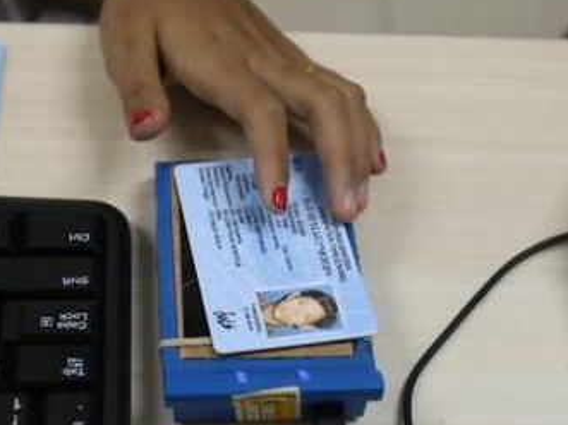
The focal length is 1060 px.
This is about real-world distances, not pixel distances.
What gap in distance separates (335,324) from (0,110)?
0.69 feet

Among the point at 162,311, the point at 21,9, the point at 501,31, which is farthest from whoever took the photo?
the point at 501,31

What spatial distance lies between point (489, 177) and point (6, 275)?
237 millimetres

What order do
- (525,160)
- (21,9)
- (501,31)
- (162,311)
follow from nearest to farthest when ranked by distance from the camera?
(162,311), (525,160), (21,9), (501,31)

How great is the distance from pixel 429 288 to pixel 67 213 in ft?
0.53

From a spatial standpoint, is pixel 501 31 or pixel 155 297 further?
pixel 501 31

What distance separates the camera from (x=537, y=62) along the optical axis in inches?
22.3

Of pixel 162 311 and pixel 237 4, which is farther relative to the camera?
pixel 237 4

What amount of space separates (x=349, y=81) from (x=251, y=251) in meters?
0.12

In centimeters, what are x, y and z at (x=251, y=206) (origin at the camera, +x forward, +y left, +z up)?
(46, 1, 0)

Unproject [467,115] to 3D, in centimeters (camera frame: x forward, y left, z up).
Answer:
(54, -9, 5)

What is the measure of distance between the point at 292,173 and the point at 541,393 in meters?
0.14

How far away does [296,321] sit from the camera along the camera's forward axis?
0.42 meters

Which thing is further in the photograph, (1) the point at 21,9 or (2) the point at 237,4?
(1) the point at 21,9

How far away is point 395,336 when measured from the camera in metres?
0.45

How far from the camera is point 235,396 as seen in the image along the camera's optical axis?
1.30 ft

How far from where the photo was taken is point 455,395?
1.44 feet

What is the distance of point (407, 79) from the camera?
549 mm

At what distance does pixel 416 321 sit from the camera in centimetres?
46

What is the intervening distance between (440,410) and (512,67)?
0.68 feet

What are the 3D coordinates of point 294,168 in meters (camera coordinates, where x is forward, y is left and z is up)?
(0.48, 0.00, 0.02)

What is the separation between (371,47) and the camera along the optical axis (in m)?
0.56

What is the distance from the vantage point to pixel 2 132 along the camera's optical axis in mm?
506
